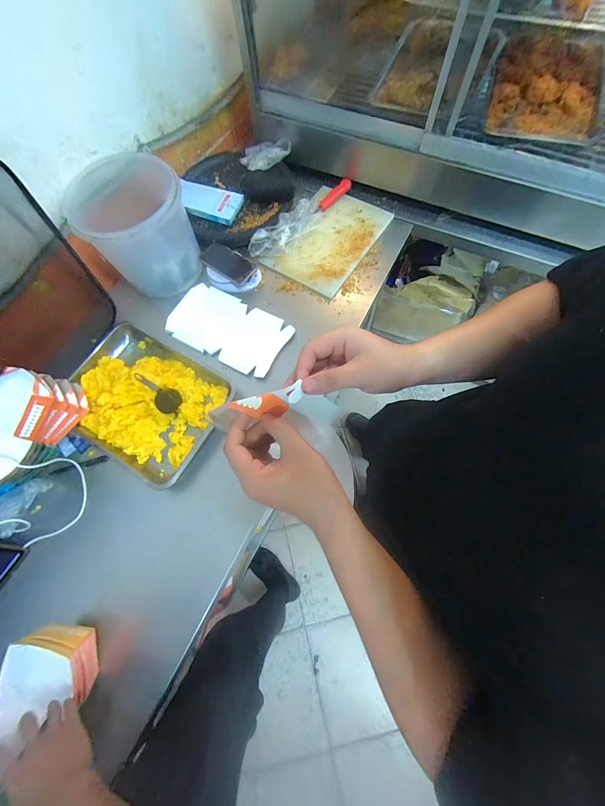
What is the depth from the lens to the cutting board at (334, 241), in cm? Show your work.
Edges: (356, 198), (293, 281)
Real size across the view ≈ 29.8 cm
Apparent size = √((356 − 293)² + (281 − 198)²) = 104 px
Focal length ≈ 300 px
Depth = focal length × real size ÷ apparent size = 300 × 29.8 ÷ 104 = 86.0 cm
